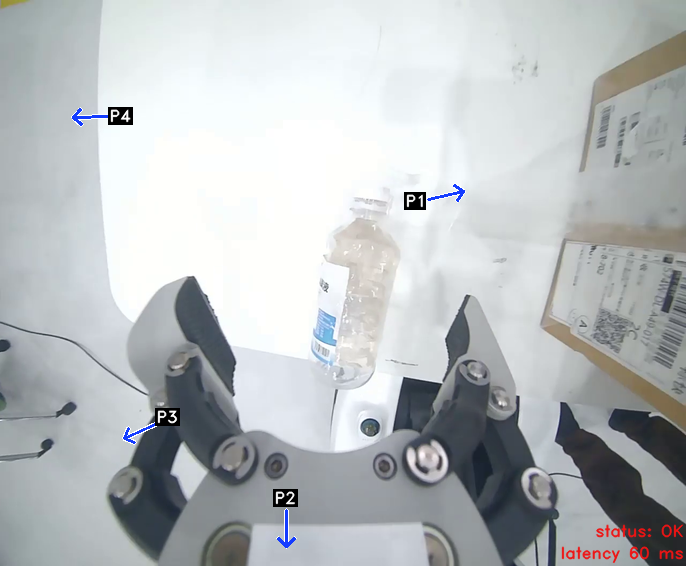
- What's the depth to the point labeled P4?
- 0.846 m.
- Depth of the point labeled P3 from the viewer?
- 1.197 m.
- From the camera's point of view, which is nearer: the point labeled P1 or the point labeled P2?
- The point labeled P2.
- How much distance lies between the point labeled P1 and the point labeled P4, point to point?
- 1.342 m.
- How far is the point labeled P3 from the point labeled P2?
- 1.700 m.
